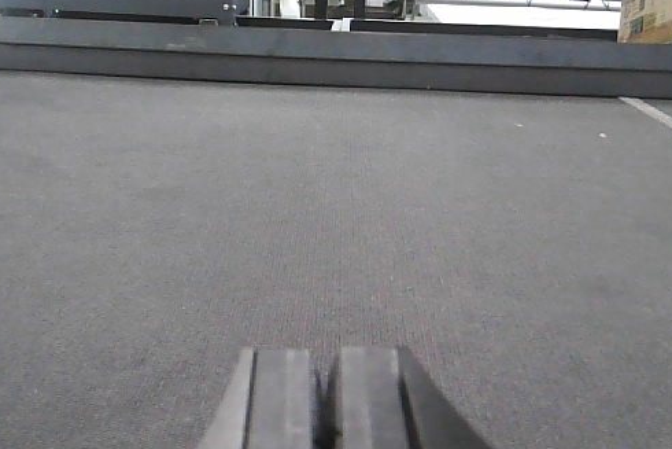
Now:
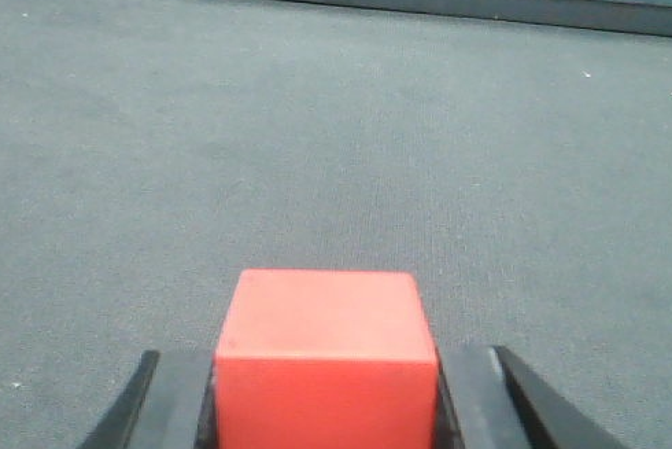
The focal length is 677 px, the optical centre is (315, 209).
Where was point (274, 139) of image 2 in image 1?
[217, 183]
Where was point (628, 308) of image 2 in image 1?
[583, 298]
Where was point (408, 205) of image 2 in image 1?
[354, 227]
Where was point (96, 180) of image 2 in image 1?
[28, 222]
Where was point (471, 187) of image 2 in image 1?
[416, 211]
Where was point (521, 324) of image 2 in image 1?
[477, 317]
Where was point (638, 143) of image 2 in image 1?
[574, 172]
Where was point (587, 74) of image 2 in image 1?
[519, 124]
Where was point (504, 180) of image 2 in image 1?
[448, 204]
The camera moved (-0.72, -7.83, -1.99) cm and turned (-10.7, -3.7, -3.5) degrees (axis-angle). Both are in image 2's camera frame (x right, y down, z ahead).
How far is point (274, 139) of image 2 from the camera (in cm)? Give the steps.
Same point in image 1: (217, 183)
Lens distortion: small
Without the rotation = (217, 183) rotated by (10.7, 3.7, 3.5) degrees = (265, 50)
Parallax in y = 50 − 139 = -89 px
Pixels from centre = 50 − 209 = -159 px
Depth = (focal length × move down − pixels from centre × move ahead) / parallax = (677 × (-7.83) − (-159) × (-1.99)) / (-89) = (-5300.91 − 316.41) / (-89) = -5617.32 / (-89) = 63.1 cm
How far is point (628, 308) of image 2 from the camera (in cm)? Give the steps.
Same point in image 1: (583, 298)
Lens distortion: small
Without the rotation = (583, 298) rotated by (10.7, 3.7, 3.5) degrees = (630, 190)
Parallax in y = 190 − 308 = -118 px
Pixels from centre = 190 − 209 = -19 px
Depth = (focal length × move down − pixels from centre × move ahead) / parallax = (677 × (-7.83) − (-19) × (-1.99)) / (-118) = (-5300.91 − 37.81) / (-118) = -5338.72 / (-118) = 45.2 cm
